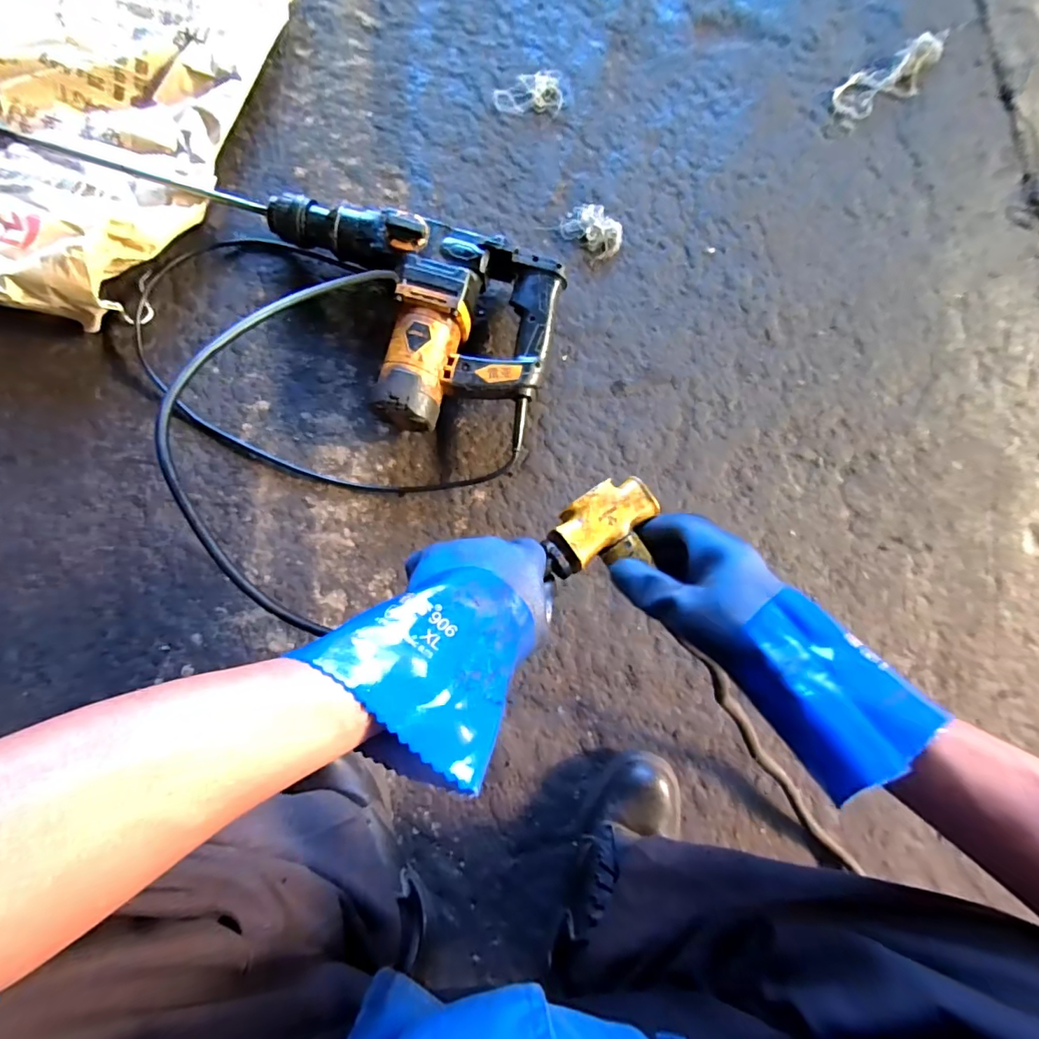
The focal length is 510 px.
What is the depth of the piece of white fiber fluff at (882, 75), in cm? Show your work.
Endpoints: (830, 106), (948, 36)
Actual span ≈ 19.4 cm
Apparent span = √((948 - 830)² + (106 - 36)²) = 137 px
Distance from the camera = focal length × actual span / apparent span = 510 × 19.4 / 137 = 72.2 cm
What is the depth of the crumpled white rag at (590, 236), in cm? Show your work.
Endpoints: (569, 212), (619, 251)
Actual span ≈ 8.5 cm
Apparent span = √((619 - 569)² + (251 - 212)²) = 63 px
Distance from the camera = focal length × actual span / apparent span = 510 × 8.5 / 63 = 68.8 cm
